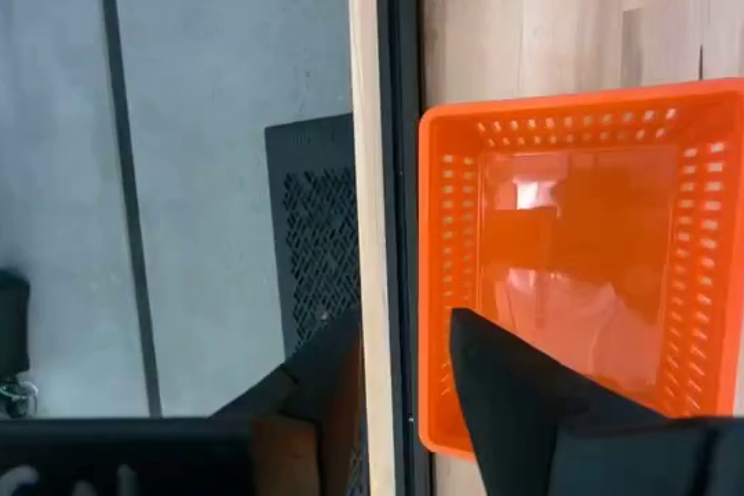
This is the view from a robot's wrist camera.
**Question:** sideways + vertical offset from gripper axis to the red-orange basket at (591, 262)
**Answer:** right 10.0cm, down 2.2cm

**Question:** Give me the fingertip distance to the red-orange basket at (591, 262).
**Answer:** 14.7cm

